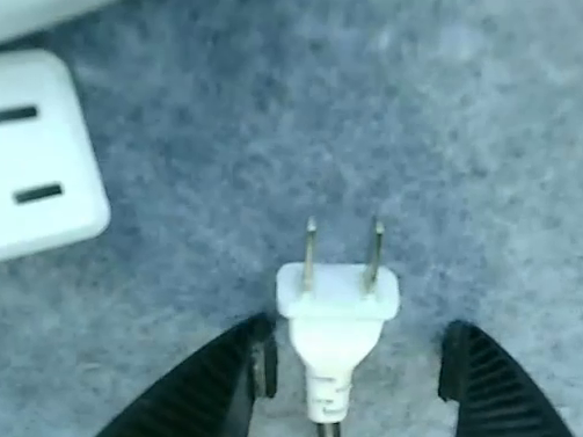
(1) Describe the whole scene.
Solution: A white plug with two metal prongs lies on a mottled blue-grey surface, between two black ribbed gripper fingers. A white piece with two dark slots is at the left edge, and part of another white object shows in the top left corner.
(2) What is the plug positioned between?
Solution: The two black gripper fingers
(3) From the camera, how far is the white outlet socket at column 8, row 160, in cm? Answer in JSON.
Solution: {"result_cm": 7.9}
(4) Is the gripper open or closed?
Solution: The gripper is open.
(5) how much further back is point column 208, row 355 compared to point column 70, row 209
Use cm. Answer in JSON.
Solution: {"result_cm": 2.4}
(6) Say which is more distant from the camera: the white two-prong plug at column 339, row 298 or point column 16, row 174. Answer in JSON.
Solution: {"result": "white two-prong plug at column 339, row 298"}
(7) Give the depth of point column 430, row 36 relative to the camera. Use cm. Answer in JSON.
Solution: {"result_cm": 9.0}
